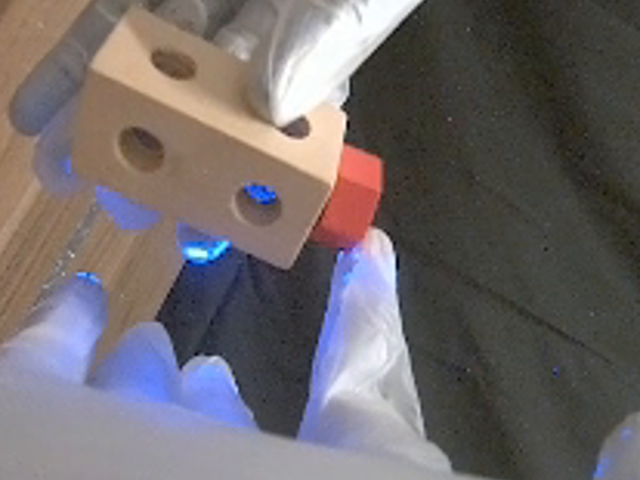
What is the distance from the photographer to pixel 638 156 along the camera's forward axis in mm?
833

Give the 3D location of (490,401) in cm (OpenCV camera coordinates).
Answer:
(17.7, 15.7, 71.0)

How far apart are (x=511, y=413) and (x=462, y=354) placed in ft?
0.246

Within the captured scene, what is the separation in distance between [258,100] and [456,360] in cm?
57.8

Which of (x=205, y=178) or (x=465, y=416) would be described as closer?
(x=205, y=178)

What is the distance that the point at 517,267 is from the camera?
2.512 ft

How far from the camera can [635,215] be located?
0.806m

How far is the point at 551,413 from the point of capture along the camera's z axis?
2.342 feet

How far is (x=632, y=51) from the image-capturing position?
879 millimetres

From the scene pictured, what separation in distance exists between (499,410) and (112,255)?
421 millimetres

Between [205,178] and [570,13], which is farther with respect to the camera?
[570,13]

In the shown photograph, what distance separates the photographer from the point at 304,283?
2.387ft

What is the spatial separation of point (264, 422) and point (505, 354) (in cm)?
26.5

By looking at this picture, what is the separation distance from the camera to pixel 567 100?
84.5 cm

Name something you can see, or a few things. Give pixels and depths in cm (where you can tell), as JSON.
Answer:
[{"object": "pale wooden block", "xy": [196, 140], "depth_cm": 18.2}, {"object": "wooden screw", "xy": [354, 199]}]

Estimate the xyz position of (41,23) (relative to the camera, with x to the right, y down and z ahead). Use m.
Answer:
(-0.127, -0.090, 0.321)

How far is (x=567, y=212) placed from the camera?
31.37 inches
